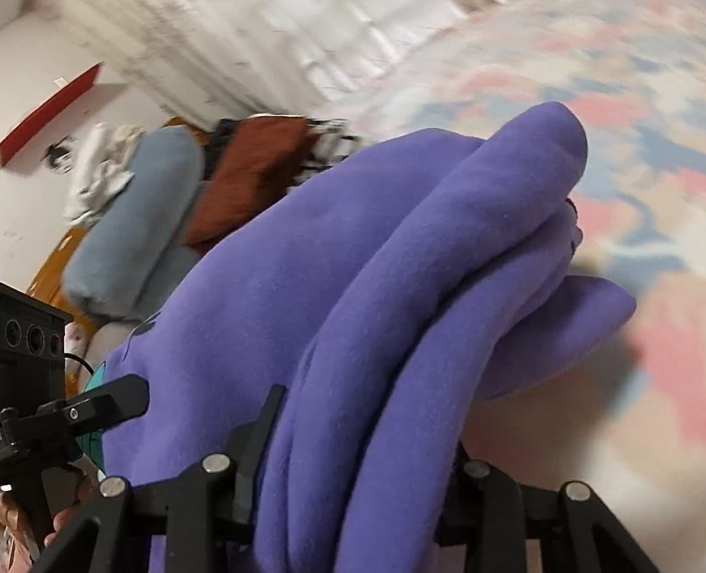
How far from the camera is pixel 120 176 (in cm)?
83.2

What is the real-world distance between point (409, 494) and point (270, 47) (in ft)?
5.134

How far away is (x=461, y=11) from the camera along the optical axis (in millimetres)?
920

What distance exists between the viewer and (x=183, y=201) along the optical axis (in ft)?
3.210

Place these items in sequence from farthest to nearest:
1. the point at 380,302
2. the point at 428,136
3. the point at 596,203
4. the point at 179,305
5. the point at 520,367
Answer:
the point at 596,203, the point at 428,136, the point at 179,305, the point at 520,367, the point at 380,302

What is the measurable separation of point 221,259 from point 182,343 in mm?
44

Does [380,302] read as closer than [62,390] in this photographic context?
Yes

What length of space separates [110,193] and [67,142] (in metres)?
0.893

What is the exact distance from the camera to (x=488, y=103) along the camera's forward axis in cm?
47.1

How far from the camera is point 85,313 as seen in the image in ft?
3.199

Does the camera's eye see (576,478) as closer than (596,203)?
Yes

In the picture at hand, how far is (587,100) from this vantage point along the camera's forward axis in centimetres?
31.7

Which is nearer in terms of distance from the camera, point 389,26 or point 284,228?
point 284,228

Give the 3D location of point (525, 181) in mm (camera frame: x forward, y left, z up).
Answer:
(97, -53, 33)

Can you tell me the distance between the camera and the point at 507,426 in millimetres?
202

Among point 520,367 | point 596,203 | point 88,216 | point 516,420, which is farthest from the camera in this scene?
point 88,216

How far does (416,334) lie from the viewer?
0.274 feet

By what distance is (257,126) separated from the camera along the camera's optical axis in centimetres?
56.8

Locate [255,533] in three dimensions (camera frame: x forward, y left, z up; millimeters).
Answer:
(61, 21, -53)

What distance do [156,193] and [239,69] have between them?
2.461 ft

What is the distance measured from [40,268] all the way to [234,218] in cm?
123.3

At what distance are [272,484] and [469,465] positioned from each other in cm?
4.7

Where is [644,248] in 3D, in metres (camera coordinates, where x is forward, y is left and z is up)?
(0.195, -0.216, 0.031)
